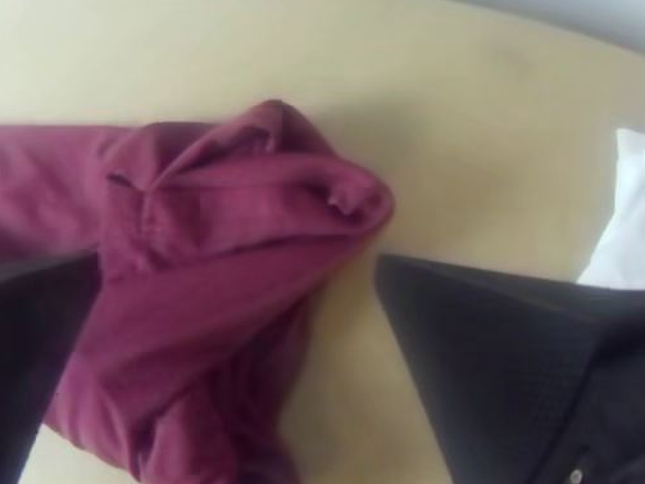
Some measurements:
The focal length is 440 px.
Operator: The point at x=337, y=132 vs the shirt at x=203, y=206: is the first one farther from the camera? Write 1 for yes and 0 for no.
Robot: 1
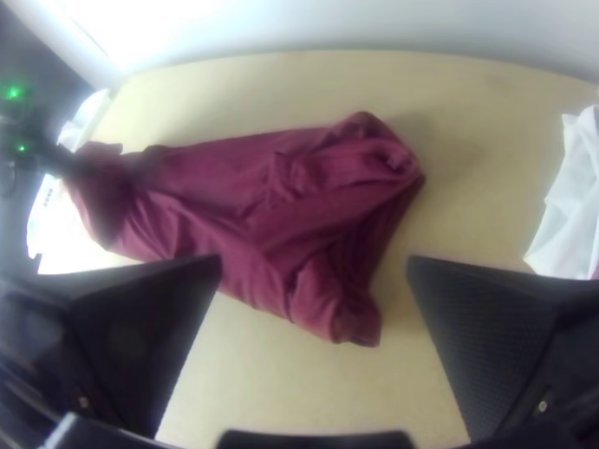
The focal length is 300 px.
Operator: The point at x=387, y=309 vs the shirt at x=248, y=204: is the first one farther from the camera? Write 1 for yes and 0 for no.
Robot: 0
